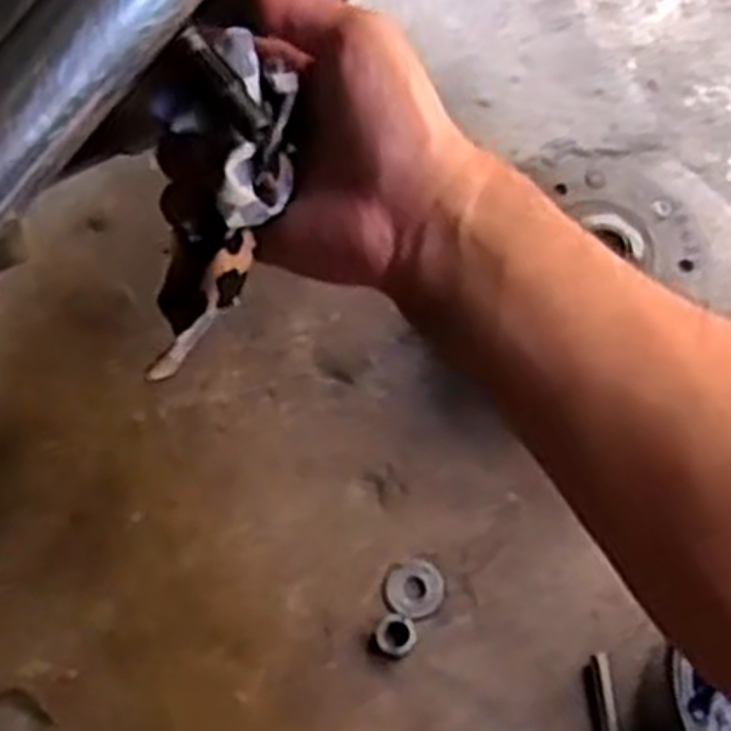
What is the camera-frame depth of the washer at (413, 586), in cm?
58.6
